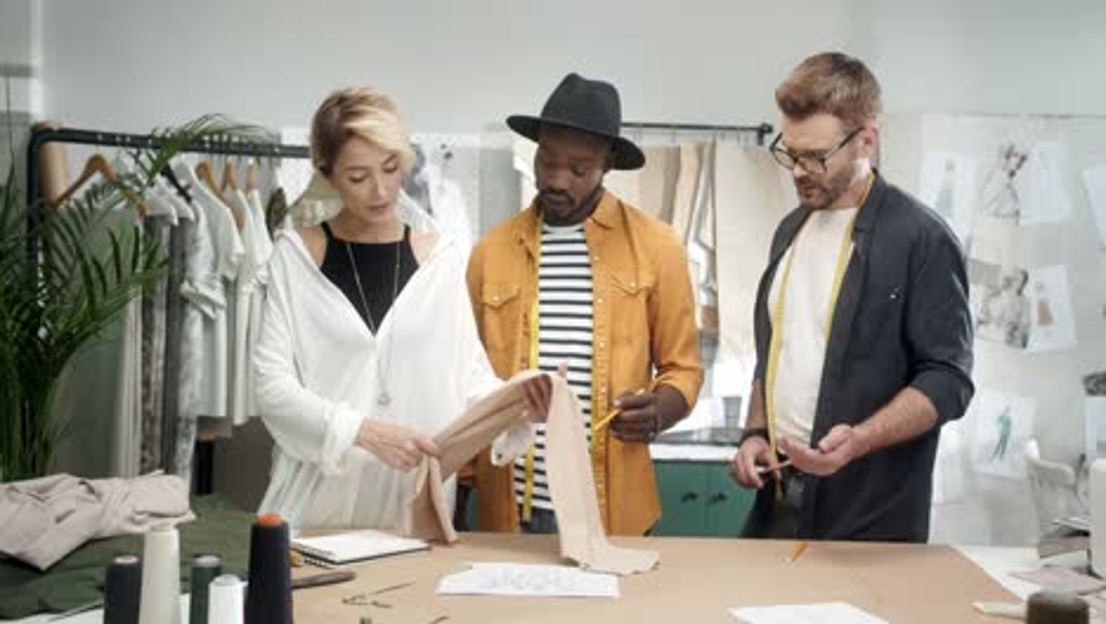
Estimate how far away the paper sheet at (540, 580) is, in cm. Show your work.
Edges: (439, 580), (620, 585)
True size ≈ 33.7 cm
Apparent size = √((620 − 439)² + (585 − 580)²) = 181 px
Focal length ≈ 1140 px
Distance = focal length × true size ÷ apparent size = 1140 × 33.7 ÷ 181 = 212.3 cm
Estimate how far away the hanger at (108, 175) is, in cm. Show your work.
Edges: (51, 200), (146, 213)
True size ≈ 36.3 cm
Apparent size = √((146 − 51)² + (213 − 200)²) = 96 px
Distance = focal length × true size ÷ apparent size = 1140 × 36.3 ÷ 96 = 431.1 cm
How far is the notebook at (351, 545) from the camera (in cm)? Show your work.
Edges: (301, 554), (422, 540)
True size ≈ 24.7 cm
Apparent size = √((422 − 301)² + (554 − 540)²) = 122 px
Distance = focal length × true size ÷ apparent size = 1140 × 24.7 ÷ 122 = 230.8 cm
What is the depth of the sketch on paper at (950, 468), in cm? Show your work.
Edges: (950, 422), (946, 502)
True size ≈ 32.9 cm
Apparent size = √((950 − 946)² + (502 − 422)²) = 80 px
Distance = focal length × true size ÷ apparent size = 1140 × 32.9 ÷ 80 = 468.8 cm
